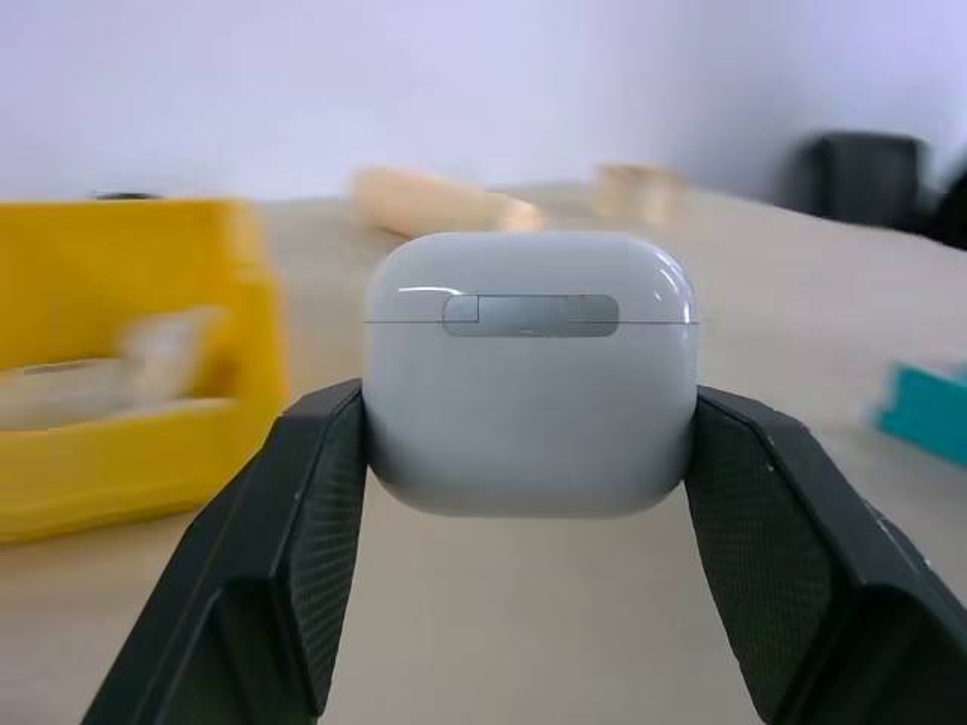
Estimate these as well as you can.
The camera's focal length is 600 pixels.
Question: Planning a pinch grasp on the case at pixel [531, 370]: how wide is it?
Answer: Probably around 5.1 centimetres.

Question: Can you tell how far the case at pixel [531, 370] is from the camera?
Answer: Close to 8.8 centimetres.

